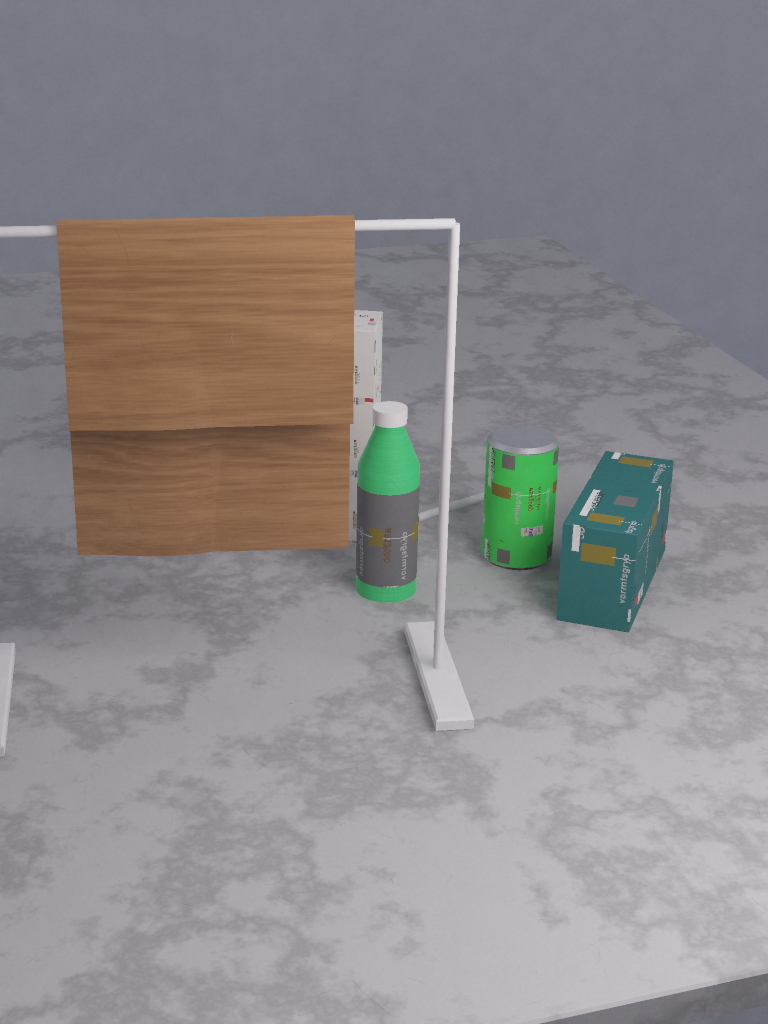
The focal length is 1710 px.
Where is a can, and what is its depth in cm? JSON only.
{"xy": [520, 496], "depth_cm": 155.1}
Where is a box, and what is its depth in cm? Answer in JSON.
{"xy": [614, 541], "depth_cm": 145.1}
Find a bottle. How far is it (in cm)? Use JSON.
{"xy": [387, 509], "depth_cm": 148.5}
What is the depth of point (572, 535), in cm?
146.1
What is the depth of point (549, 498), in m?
1.56
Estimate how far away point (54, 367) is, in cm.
205.8
